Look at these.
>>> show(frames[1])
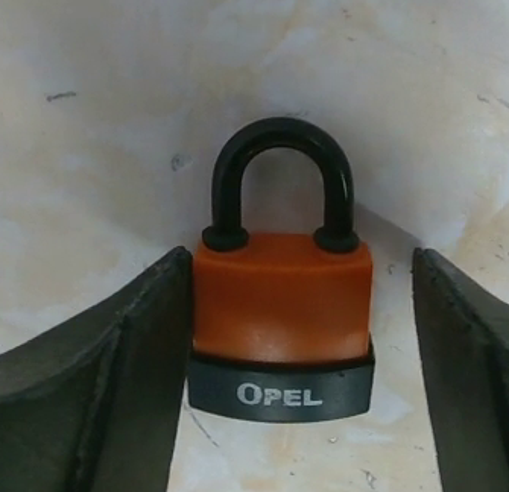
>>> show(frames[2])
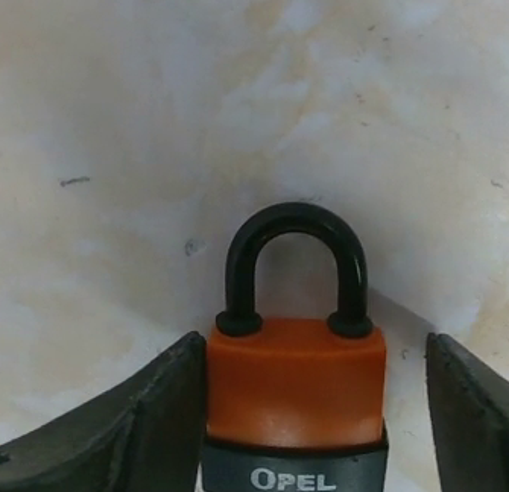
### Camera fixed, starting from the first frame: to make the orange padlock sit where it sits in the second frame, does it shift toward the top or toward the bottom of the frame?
Toward the bottom.

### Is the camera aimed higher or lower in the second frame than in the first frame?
Higher.

